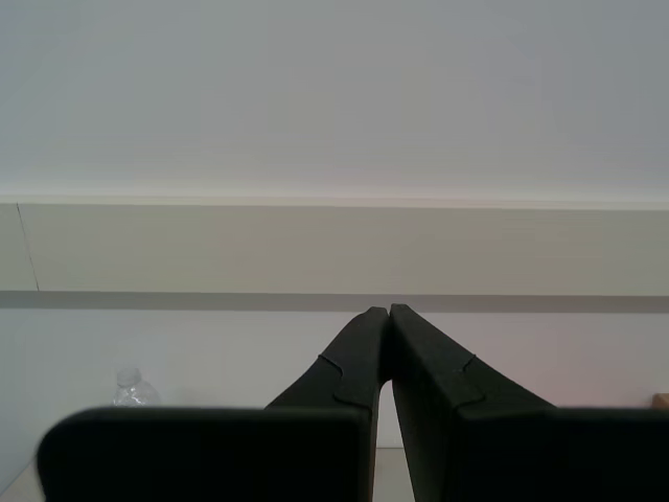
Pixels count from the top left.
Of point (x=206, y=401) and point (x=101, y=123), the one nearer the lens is point (x=101, y=123).
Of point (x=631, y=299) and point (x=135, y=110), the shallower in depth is point (x=135, y=110).
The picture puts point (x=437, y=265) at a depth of 439 mm.
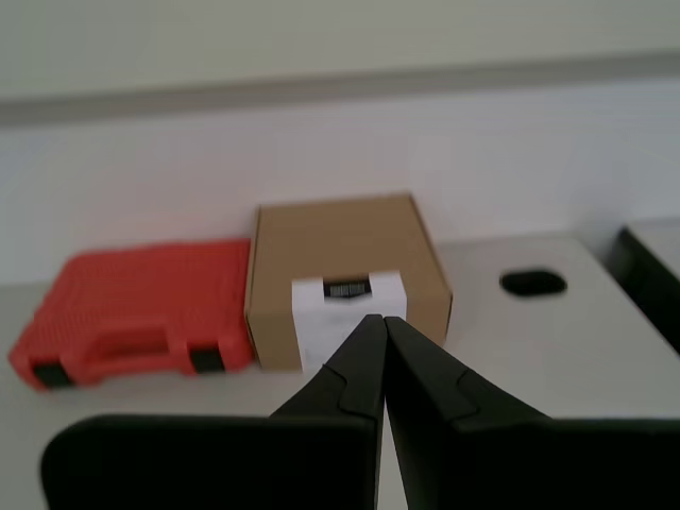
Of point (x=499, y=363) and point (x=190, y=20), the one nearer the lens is point (x=190, y=20).
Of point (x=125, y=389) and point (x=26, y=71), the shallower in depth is point (x=26, y=71).
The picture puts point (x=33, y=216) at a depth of 558 mm.
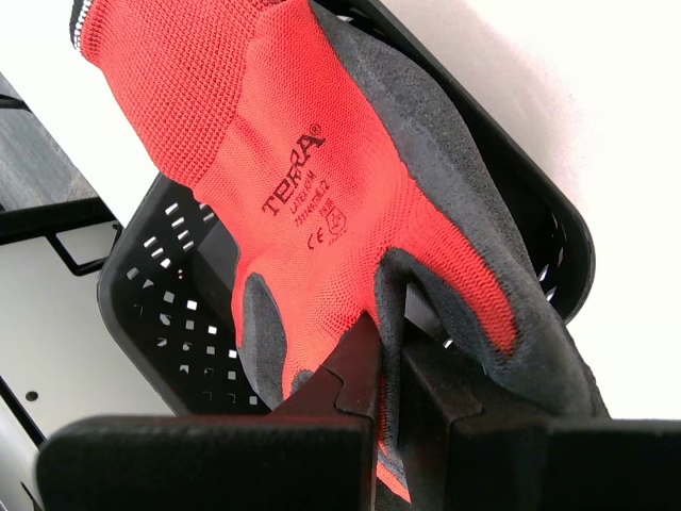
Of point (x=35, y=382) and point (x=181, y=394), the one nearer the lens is point (x=181, y=394).
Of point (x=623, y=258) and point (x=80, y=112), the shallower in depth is point (x=623, y=258).
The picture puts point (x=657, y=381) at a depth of 173 mm.
